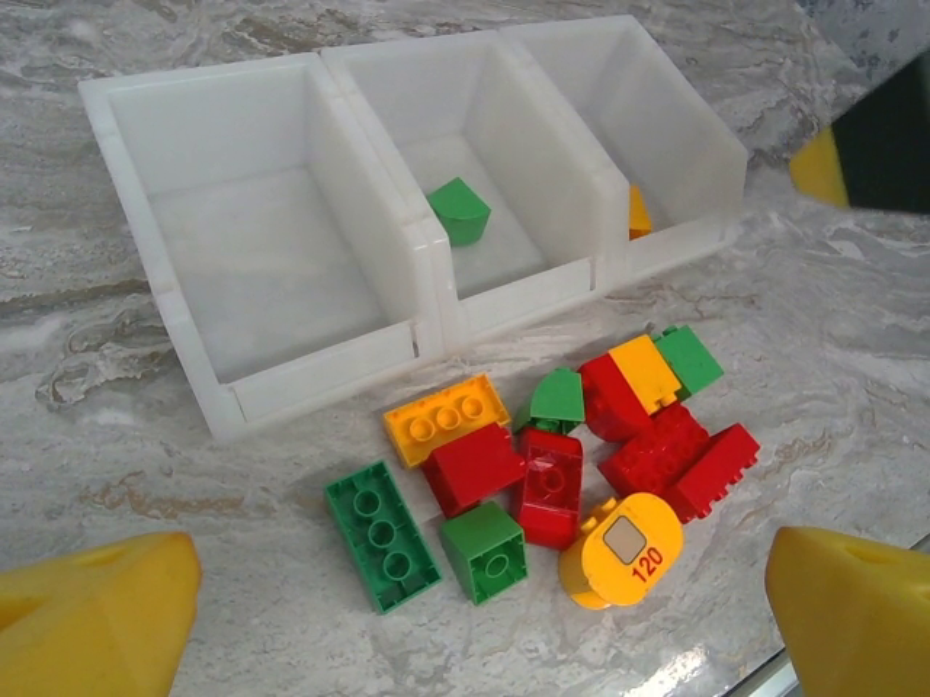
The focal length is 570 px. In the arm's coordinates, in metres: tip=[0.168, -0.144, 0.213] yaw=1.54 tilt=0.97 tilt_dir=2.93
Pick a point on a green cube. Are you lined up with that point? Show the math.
Green cube: pixel (689, 359)
Spot straight below the gripper: (370, 625)
Offset right in the picture ≈ 0.176 m
Offset up in the picture ≈ 0.148 m
Picture right, in the arm's axes = (cos(yaw), sin(yaw)) = (cos(1.54), sin(1.54)) = (0.031, 1.000)
Picture up, in the arm's axes = (-sin(yaw), cos(yaw)) = (-1.000, 0.031)
Move = offset right × picture right + offset up × picture up = 0.176 × (0.031, 1.000) + 0.148 × (-1.000, 0.031) = (-0.143, 0.181) m
Target = tip + move = (0.168, -0.144) + (-0.143, 0.181) = (0.025, 0.037) m
Length of the move = √((-0.143)² + 0.181²) = 0.231 m
Lined up (within 0.02 m)? 0.231 ≥ 0.02, so no
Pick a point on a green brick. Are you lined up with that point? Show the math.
Green brick: pixel (393, 558)
Spot straight below the gripper: (370, 625)
Offset right in the picture ≈ 0.007 m
Offset up in the picture ≈ 0.028 m
Picture right, in the arm's axes = (cos(yaw), sin(yaw)) = (cos(1.54), sin(1.54)) = (0.031, 1.000)
Picture up, in the arm's axes = (-sin(yaw), cos(yaw)) = (-1.000, 0.031)
Move = offset right × picture right + offset up × picture up = 0.007 × (0.031, 1.000) + 0.028 × (-1.000, 0.031) = (-0.028, 0.008) m
Target = tip + move = (0.168, -0.144) + (-0.028, 0.008) = (0.140, -0.136) m
Length of the move = √((-0.028)² + 0.008²) = 0.029 m
Lined up (within 0.02 m)? 0.029 ≥ 0.02, so no
